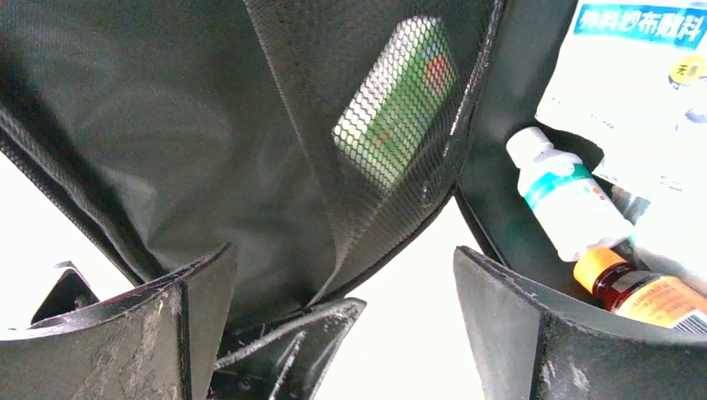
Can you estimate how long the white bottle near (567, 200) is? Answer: 10 cm
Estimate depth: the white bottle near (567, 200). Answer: 23 cm
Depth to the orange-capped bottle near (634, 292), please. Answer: 20 cm
